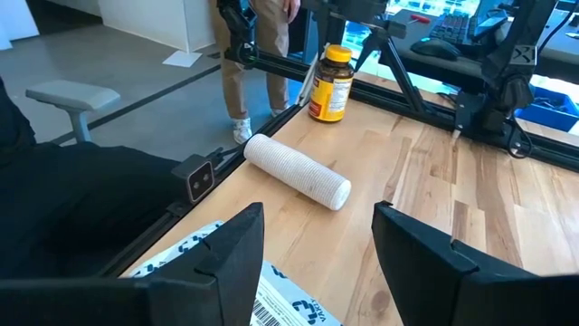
[request] If this image loads line by line from the bottom up, which of the white roll or the bottle at (335,71) appears on screen first?
[reply] the white roll
[request] If the photo were rotated 90 degrees clockwise, which would be further right: the white roll or the bottle at (335,71)?
[reply] the bottle
